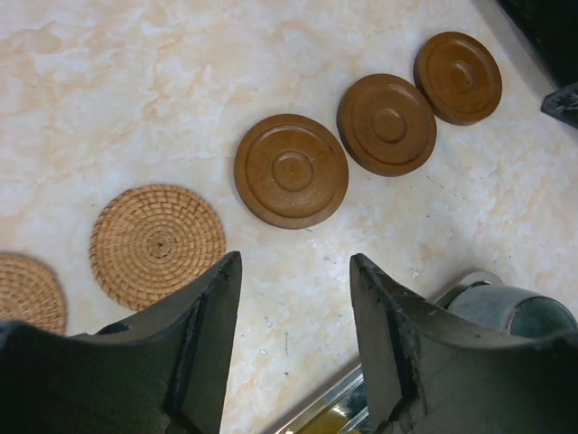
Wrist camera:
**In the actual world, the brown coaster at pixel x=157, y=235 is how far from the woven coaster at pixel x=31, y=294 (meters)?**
0.100 meters

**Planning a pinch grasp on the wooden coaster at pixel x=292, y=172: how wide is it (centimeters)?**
10.8 centimeters

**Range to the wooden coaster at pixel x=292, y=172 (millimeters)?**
332 millimeters

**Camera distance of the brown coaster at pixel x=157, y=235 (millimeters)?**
295 millimeters

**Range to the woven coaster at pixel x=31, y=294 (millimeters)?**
265 millimeters

